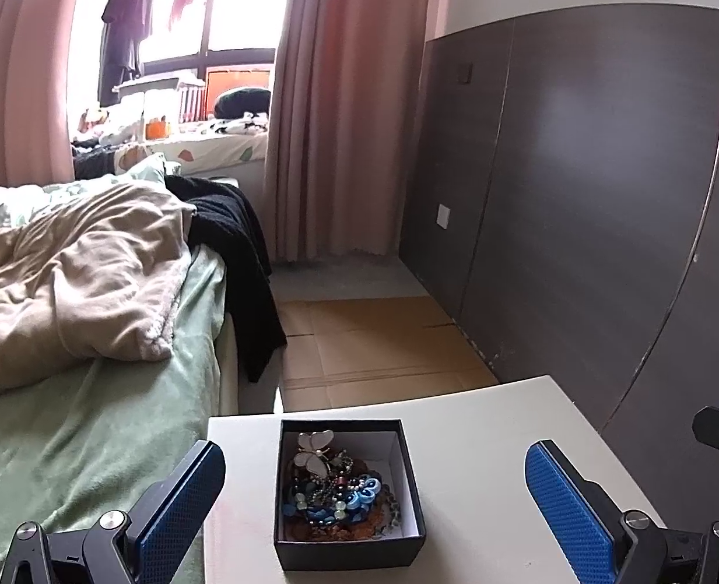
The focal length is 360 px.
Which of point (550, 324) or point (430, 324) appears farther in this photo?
point (430, 324)

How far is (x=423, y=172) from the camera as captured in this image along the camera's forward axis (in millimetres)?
1600

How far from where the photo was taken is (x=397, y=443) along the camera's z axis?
286mm

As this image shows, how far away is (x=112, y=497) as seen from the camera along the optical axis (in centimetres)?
23.4

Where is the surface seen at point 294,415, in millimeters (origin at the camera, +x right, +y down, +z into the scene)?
(-71, 130, 362)

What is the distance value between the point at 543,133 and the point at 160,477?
3.619ft

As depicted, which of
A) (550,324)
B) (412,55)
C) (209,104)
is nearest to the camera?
(550,324)

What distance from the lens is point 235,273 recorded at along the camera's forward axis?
2.819ft

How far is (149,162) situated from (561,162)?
4.280 feet

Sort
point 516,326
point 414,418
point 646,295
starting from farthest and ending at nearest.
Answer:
point 516,326, point 646,295, point 414,418

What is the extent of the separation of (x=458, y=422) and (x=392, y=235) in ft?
5.08

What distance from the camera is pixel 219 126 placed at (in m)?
1.57

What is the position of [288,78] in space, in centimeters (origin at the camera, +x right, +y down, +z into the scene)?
(-30.1, -91.6, 131.0)

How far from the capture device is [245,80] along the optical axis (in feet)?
6.56

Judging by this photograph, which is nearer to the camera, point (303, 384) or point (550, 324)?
point (550, 324)

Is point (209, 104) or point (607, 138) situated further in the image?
point (209, 104)

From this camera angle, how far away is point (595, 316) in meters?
0.71

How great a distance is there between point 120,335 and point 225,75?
2.25m

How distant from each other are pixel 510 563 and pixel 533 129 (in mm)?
1046

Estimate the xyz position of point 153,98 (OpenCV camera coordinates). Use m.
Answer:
(-1.023, -1.003, 1.393)

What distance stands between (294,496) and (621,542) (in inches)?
9.83

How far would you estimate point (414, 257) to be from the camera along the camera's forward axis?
5.747 ft

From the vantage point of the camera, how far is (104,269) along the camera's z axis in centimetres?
48.4
